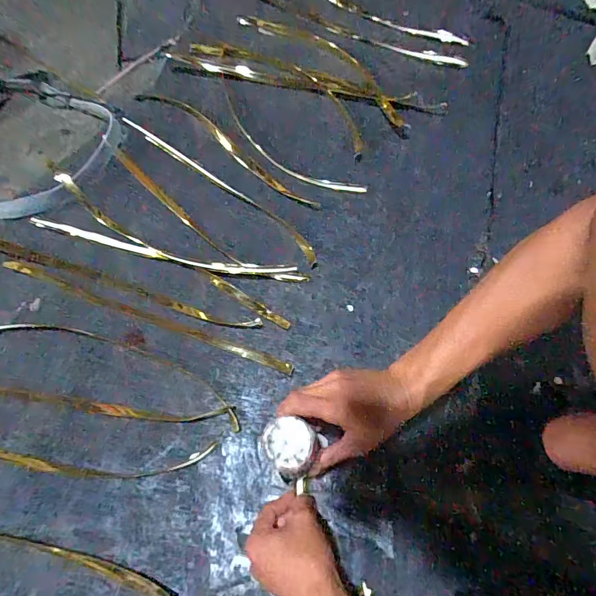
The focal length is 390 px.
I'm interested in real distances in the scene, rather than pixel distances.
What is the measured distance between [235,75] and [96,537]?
2.616ft

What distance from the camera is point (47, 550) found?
454 millimetres

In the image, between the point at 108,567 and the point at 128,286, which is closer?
the point at 108,567

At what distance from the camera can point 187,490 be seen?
48.5 cm

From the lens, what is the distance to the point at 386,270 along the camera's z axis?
0.63 meters

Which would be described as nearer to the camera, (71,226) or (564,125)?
(71,226)

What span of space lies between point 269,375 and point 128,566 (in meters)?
0.27

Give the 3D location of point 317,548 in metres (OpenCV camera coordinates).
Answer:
(0.018, 0.234, 0.366)

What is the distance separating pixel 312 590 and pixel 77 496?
0.32 metres

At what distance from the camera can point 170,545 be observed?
0.46m

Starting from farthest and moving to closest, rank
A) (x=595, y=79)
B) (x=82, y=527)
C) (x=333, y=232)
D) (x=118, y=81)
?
(x=118, y=81) > (x=595, y=79) > (x=333, y=232) > (x=82, y=527)

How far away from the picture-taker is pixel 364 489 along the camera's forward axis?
0.49 metres

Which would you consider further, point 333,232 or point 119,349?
point 333,232

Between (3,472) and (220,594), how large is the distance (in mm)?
306

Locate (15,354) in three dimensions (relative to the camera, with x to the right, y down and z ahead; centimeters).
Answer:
(-40.6, 8.2, 56.3)

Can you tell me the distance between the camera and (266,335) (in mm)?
574

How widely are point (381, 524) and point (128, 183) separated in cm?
64.4

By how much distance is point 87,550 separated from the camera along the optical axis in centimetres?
45.5

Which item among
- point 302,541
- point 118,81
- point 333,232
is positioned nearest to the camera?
point 302,541

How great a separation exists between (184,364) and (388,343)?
29.6cm

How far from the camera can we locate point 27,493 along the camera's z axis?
1.567 feet

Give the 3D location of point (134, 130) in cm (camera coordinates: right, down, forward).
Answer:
(-30.4, -31.1, 72.8)

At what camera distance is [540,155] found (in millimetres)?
758
